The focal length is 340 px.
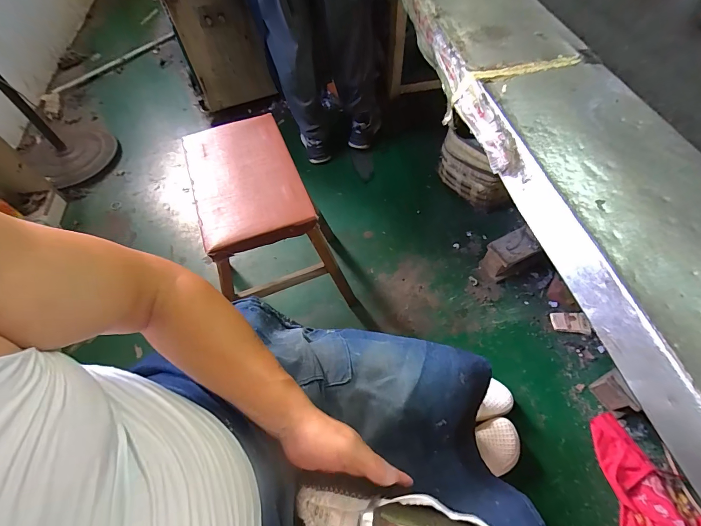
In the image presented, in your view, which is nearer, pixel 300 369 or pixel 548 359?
pixel 300 369

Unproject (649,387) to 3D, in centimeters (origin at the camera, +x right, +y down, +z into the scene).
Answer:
(29.0, 12.1, 33.1)

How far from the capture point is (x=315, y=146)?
4.780ft

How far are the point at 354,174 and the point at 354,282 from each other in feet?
1.712

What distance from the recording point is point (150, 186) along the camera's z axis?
149.5 centimetres

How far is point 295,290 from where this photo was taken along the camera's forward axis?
1.147 metres

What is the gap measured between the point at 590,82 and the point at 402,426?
0.633 metres

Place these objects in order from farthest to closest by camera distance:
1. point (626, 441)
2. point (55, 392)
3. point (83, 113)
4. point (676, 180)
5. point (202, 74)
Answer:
point (83, 113), point (202, 74), point (626, 441), point (676, 180), point (55, 392)

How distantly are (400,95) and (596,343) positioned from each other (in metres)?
1.391

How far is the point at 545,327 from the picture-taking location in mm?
1066

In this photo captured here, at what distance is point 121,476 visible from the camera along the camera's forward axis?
23.4cm

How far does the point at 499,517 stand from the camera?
0.421 metres

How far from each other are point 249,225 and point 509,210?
3.349 ft

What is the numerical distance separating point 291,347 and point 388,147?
122.5cm

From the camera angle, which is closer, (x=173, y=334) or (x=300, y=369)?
(x=173, y=334)

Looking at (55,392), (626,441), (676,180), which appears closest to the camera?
(55,392)

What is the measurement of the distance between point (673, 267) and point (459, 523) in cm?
35.8

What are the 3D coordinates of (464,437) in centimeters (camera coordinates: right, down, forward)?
(17.3, 26.3, 51.3)

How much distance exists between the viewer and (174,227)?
1.380m

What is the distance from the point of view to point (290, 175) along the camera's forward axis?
0.747 metres

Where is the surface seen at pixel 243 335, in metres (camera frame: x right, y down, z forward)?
(-0.118, 0.080, 0.376)

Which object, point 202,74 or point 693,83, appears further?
point 202,74

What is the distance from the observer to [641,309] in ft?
1.133
